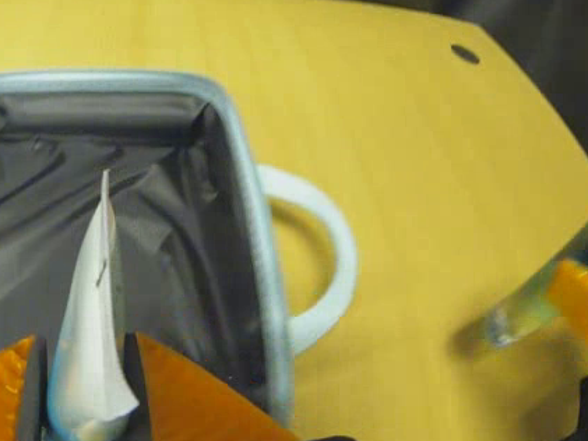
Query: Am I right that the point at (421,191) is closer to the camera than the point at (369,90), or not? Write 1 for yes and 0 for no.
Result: 1
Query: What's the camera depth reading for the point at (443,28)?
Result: Approximately 0.739m
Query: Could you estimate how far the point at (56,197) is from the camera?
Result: Approximately 0.296m
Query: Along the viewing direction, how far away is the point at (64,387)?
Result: Approximately 0.096m
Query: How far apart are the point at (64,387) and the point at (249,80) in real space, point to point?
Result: Approximately 0.443m
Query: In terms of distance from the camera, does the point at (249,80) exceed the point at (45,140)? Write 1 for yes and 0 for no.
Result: 1
